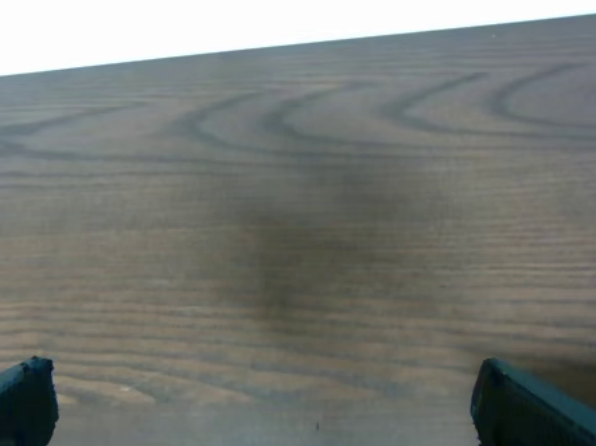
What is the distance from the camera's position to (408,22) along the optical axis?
1.475 feet

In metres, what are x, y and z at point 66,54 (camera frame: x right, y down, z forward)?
(-0.251, -0.183, 0.453)

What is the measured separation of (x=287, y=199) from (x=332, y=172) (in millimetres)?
48

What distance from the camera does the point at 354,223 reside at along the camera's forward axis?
36.7cm

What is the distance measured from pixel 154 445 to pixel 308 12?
402mm

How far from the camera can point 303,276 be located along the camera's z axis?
348mm

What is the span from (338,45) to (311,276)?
255 millimetres

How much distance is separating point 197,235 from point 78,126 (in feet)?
0.614

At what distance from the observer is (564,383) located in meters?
0.307

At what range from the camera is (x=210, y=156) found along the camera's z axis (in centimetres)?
40.4

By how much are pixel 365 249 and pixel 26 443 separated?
29.6 centimetres

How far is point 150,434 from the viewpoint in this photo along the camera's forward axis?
0.976ft

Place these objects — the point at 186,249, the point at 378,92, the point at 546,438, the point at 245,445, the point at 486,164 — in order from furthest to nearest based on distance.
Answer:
the point at 378,92, the point at 486,164, the point at 186,249, the point at 245,445, the point at 546,438

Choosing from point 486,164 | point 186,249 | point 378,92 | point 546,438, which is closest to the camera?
point 546,438

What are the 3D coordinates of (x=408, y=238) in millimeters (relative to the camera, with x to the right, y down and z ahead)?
(87, 13, 359)

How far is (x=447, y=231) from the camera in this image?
0.360 metres

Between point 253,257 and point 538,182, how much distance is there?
0.797 feet

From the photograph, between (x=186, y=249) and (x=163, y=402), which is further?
(x=186, y=249)

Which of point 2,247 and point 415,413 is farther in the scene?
point 2,247

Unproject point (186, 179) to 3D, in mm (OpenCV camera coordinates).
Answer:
(-103, -40, 394)

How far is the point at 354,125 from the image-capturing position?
0.412 meters

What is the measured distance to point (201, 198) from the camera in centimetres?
38.5

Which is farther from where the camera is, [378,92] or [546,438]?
[378,92]
